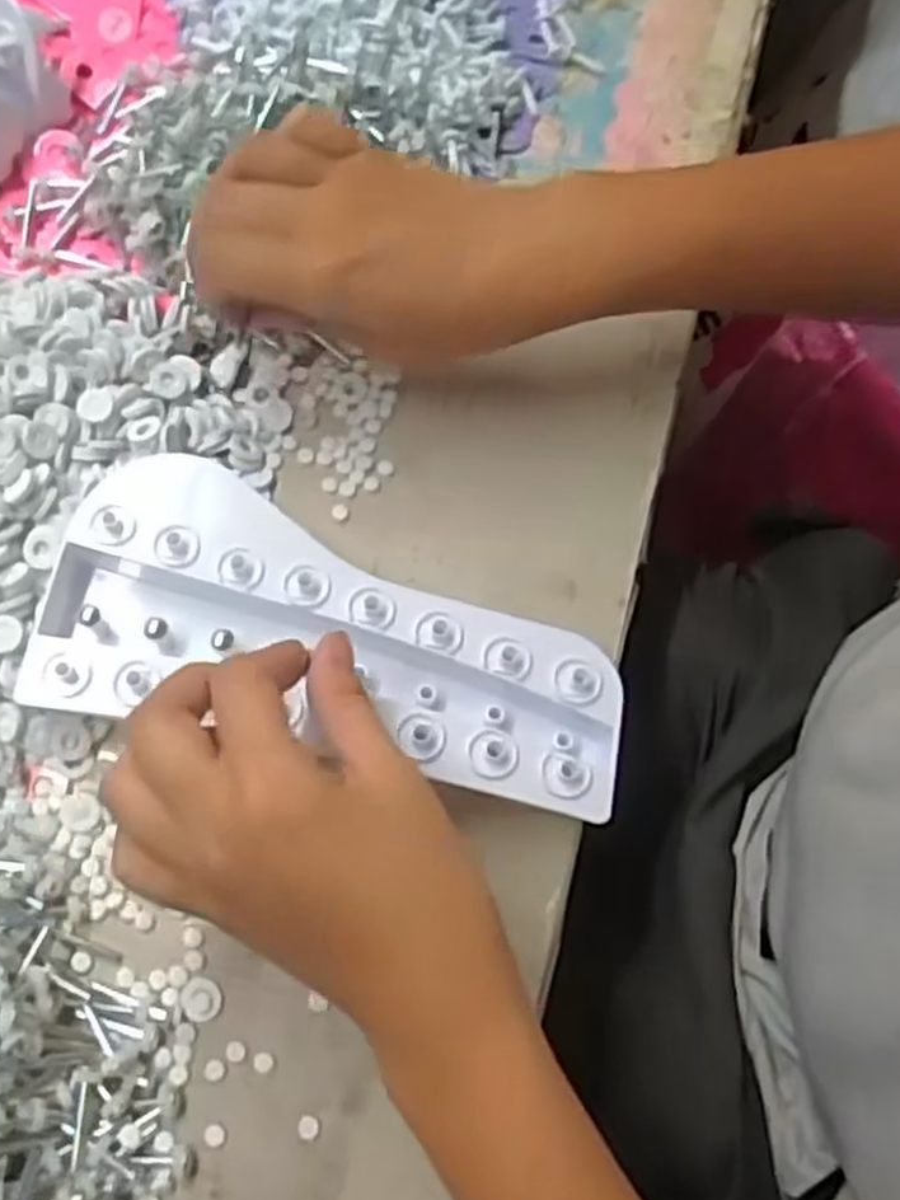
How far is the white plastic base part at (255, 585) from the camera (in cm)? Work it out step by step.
Edge pixels: (50, 569), (621, 688)
Real size ≈ 23.3 cm
Size in pixels = sqrt((621 - 50)^2 + (688 - 569)^2) = 583 px
Focal length ≈ 950 px
Distance = focal length * real size / size in pixels = 950 * 23.3 / 583 = 38.0 cm
